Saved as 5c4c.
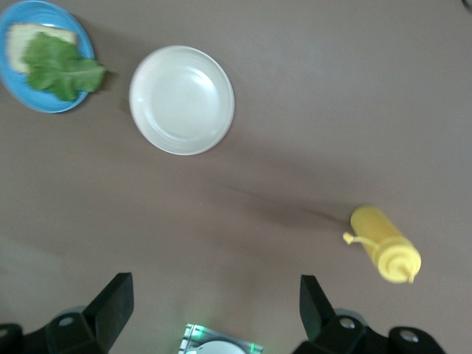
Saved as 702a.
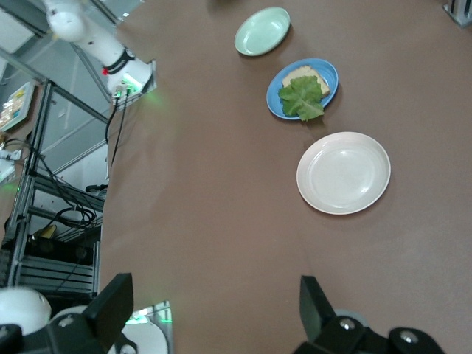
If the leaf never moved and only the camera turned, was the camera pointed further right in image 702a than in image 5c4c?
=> no
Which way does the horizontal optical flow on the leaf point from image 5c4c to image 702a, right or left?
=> right
